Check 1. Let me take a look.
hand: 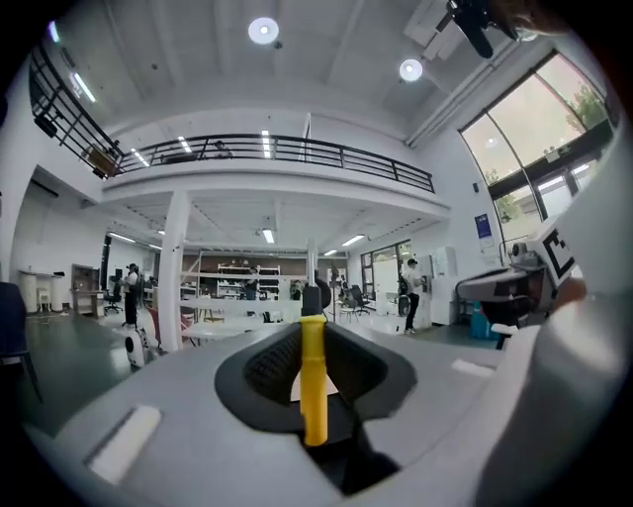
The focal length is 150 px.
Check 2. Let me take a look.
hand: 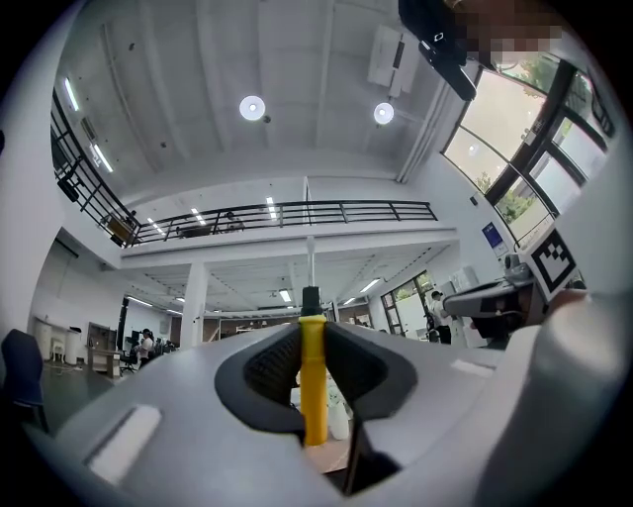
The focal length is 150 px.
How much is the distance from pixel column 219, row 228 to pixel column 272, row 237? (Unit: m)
1.43m
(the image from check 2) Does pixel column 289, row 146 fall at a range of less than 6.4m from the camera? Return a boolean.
True
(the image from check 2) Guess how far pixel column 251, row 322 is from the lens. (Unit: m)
6.44m
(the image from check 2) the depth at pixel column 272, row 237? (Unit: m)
2.30m
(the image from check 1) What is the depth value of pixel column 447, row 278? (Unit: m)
2.62m
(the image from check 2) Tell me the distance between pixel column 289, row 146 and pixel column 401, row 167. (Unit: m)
3.91m
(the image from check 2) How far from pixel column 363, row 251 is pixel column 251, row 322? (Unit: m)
6.47m
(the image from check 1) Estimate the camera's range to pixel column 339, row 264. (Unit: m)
7.52m
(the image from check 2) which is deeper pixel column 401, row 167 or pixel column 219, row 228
Pixel column 401, row 167
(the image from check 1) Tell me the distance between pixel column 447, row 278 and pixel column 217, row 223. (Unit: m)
6.02m
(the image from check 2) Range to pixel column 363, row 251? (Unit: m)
2.54m
